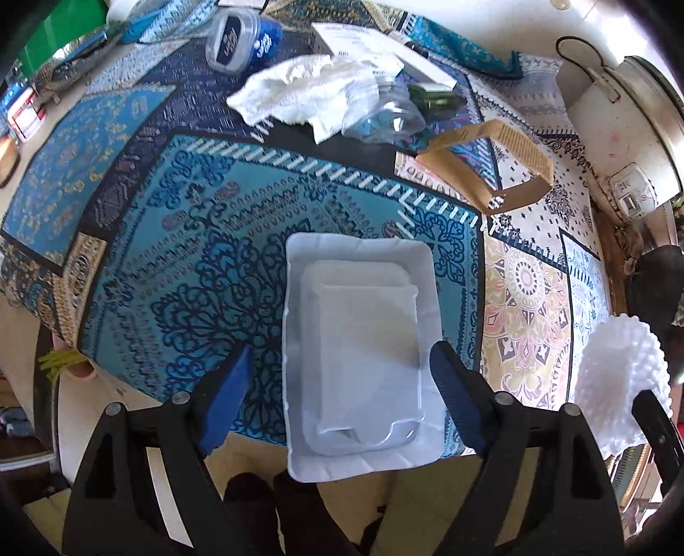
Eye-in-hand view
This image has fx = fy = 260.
The estimated depth of the point at (299, 242) from the camera is 12.1 cm.
The estimated depth of the point at (458, 229) from the camera is 17.7 cm.
The estimated depth of the point at (218, 282) from the camera is 13.1 cm.
The estimated depth of the point at (294, 429) from the camera is 9.5 cm.
